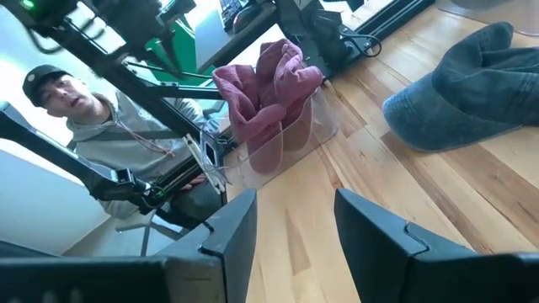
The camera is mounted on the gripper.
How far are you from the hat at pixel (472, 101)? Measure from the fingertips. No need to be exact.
Roughly 33 centimetres.

